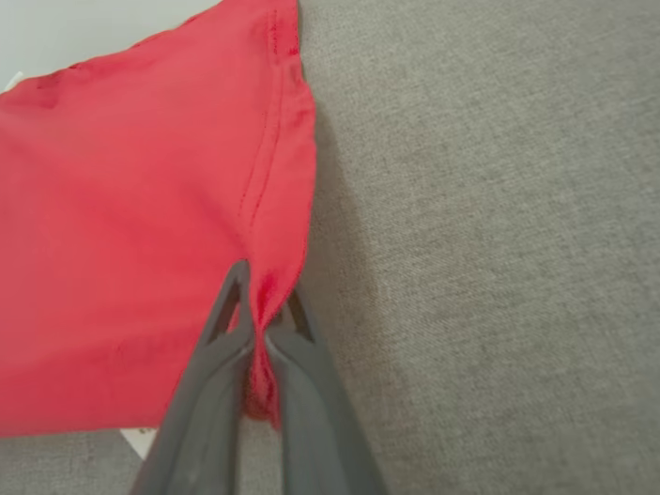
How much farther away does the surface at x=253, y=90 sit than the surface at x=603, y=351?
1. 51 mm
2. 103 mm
2
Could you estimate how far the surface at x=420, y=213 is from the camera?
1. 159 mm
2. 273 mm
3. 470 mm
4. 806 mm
1
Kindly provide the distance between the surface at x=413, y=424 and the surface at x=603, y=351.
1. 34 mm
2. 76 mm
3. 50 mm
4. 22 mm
3
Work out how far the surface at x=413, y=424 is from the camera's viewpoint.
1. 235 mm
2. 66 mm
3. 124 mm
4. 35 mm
3
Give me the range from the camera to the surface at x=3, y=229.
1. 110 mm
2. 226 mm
2
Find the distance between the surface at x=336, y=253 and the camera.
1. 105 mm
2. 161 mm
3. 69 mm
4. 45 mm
2
